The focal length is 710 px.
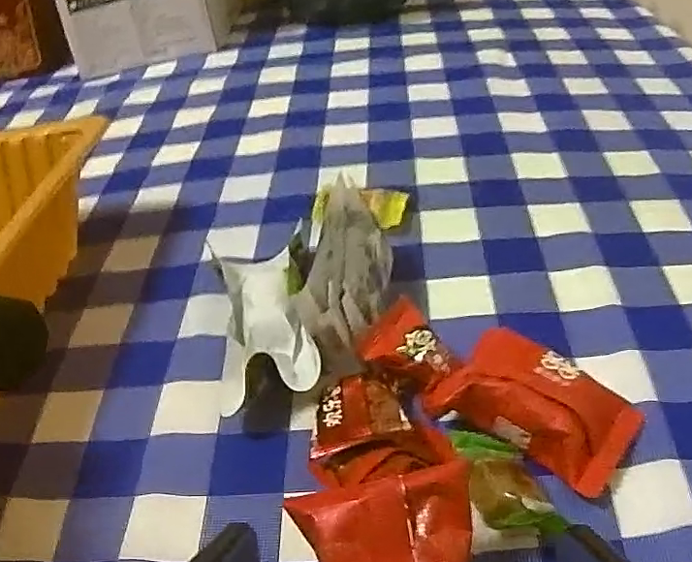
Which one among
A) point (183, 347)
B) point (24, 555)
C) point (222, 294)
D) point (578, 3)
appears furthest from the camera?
point (578, 3)

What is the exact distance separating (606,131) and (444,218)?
0.460ft

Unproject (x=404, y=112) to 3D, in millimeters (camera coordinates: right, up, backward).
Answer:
(37, 110, -463)

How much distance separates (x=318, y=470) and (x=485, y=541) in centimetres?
5.8

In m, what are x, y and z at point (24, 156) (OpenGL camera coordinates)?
(-0.178, 0.072, -0.372)

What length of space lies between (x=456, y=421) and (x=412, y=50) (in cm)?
37.7

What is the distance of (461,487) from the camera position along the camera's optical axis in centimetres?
18.8

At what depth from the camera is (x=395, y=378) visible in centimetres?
26.1

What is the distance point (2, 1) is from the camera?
1.950 feet

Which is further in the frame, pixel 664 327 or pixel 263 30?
pixel 263 30

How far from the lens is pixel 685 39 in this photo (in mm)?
557

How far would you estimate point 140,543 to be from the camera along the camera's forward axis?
0.229 m

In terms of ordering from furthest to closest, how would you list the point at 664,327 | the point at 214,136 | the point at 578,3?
the point at 578,3, the point at 214,136, the point at 664,327

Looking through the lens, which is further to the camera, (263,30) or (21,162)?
(263,30)

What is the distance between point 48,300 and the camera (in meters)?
0.350

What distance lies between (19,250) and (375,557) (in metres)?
0.215

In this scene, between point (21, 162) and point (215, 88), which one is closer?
point (21, 162)

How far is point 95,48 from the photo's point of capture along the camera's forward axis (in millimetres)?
598

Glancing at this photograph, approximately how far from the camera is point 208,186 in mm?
418

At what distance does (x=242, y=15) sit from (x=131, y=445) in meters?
0.528

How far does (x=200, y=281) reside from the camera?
344 mm

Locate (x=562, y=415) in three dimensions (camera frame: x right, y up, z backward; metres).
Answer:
(0.070, -0.043, -0.226)

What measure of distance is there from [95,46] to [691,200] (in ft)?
1.641
